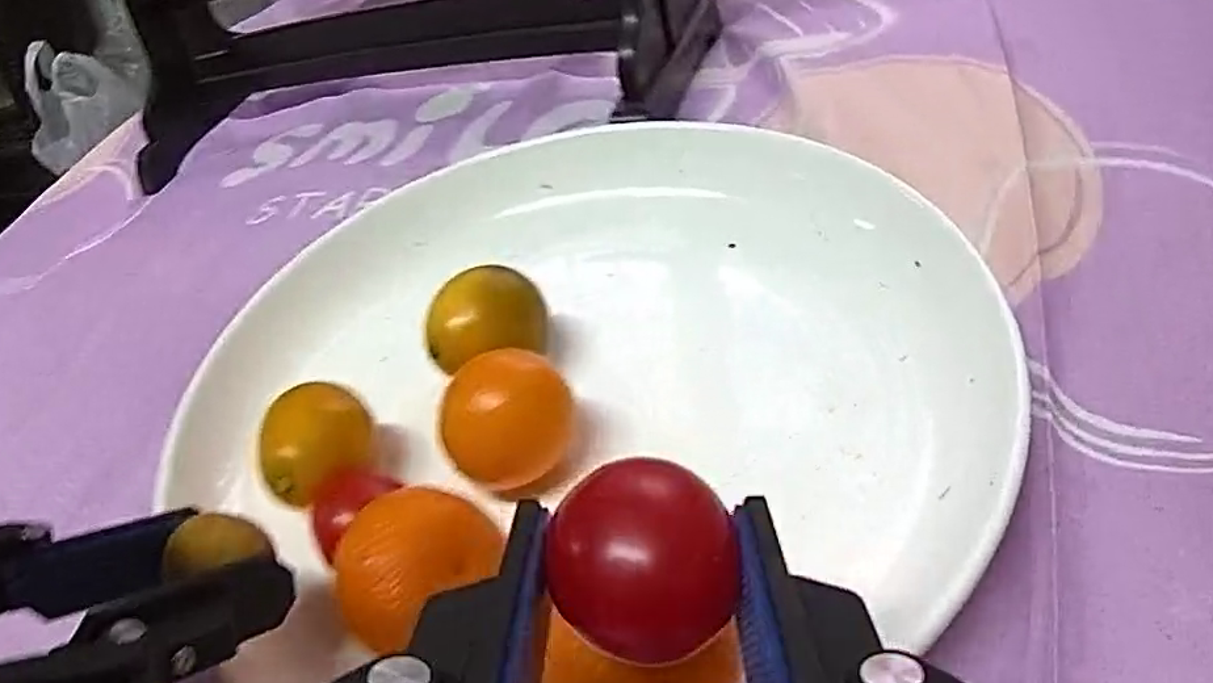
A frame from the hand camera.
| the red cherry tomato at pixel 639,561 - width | 1.1 inches |
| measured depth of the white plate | 10.3 inches |
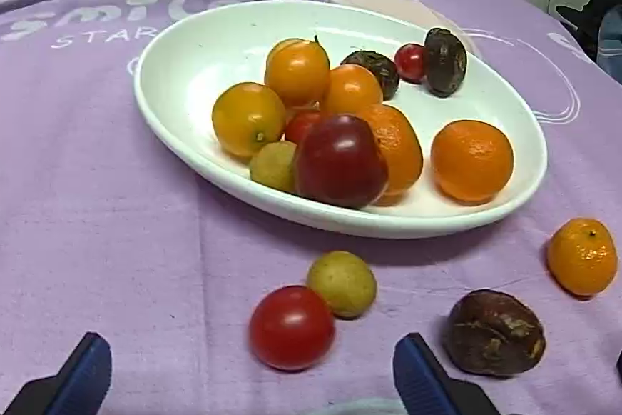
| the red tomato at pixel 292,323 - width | 1.2 inches |
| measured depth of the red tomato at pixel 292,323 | 5.7 inches |
